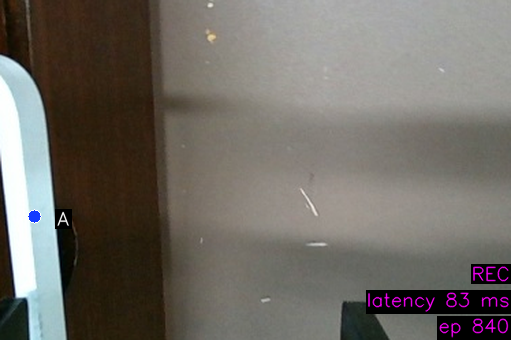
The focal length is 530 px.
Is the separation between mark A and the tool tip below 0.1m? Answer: yes
